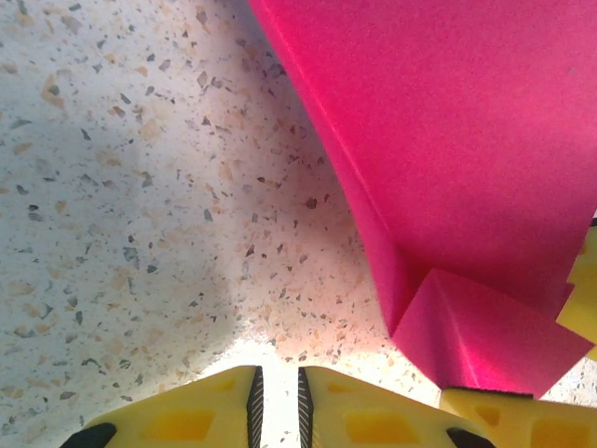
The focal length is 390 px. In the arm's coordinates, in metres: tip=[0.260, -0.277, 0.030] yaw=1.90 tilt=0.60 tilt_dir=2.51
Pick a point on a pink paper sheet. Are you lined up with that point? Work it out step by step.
Pink paper sheet: pixel (453, 107)
Going straight down, the gripper lands at: (247, 353)
Error right in the image ≈ 0.043 m
Error up in the image ≈ 0.066 m
Image right, in the arm's axes = (cos(yaw), sin(yaw)) = (cos(1.90), sin(1.90)) = (-0.323, 0.946)
Image up, in the arm's axes = (-sin(yaw), cos(yaw)) = (-0.946, -0.323)
Move = error right * image right + error up * image up = 0.043 * (-0.323, 0.946) + 0.066 * (-0.946, -0.323) = (-0.076, 0.019) m
New position = tip + move = (0.260, -0.277) + (-0.076, 0.019) = (0.184, -0.258) m
Distance to move = sqrt((-0.076)^2 + 0.019^2) = 0.078 m
Lined up (within 0.02 m)? 0.078 >= 0.02, so no
